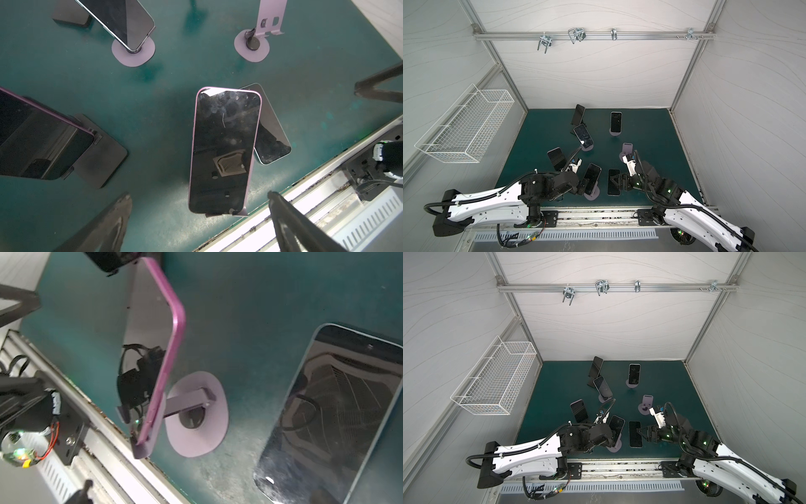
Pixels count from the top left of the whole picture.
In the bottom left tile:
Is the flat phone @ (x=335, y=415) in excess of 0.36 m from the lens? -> no
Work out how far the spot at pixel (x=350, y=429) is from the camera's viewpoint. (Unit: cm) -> 21.5 cm
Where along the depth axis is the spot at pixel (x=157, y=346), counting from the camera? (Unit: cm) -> 18.7 cm
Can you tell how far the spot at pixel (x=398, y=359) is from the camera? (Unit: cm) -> 20.2 cm
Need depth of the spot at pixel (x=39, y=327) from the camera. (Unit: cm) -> 56.9 cm
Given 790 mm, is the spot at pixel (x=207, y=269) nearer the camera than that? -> yes
